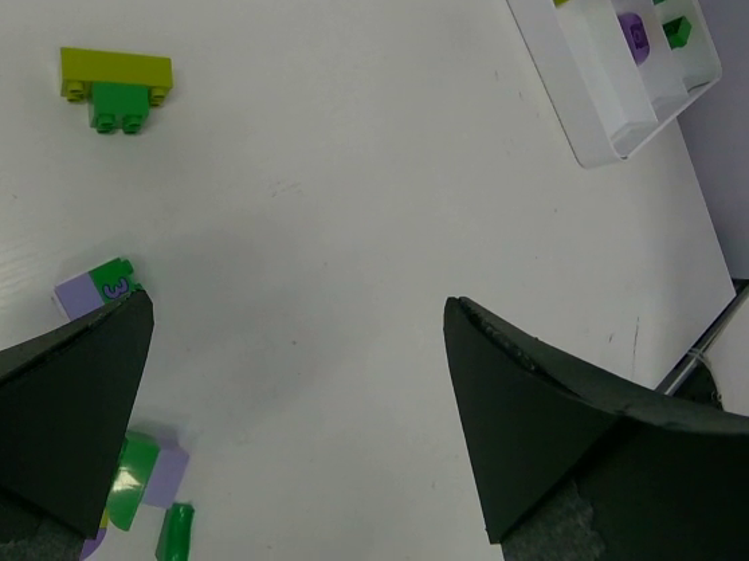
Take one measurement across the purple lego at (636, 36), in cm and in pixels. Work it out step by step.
Physical size ≈ 5.6 cm
Edges: (627, 13), (645, 60)
Apparent size = √((645 - 627)² + (60 - 13)²) = 50 px
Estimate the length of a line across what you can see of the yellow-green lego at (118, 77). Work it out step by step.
Physical size ≈ 6.3 cm
Edges: (62, 73), (173, 81)
Apparent size = √((173 - 62)² + (81 - 73)²) = 111 px
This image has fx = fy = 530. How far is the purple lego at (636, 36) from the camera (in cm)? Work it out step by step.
Depth = focal length × physical size / apparent size = 530 × 5.6 / 50 = 59.4 cm
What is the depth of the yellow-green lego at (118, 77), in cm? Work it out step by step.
Depth = focal length × physical size / apparent size = 530 × 6.3 / 111 = 30.1 cm
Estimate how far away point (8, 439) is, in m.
0.081
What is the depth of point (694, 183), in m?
0.671
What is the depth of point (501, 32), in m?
0.520
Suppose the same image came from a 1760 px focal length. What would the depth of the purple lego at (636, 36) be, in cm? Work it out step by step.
Depth = focal length × physical size / apparent size = 1760 × 5.6 / 50 = 197.1 cm
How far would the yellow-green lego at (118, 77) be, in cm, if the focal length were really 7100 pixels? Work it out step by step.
Depth = focal length × physical size / apparent size = 7100 × 6.3 / 111 = 403.0 cm
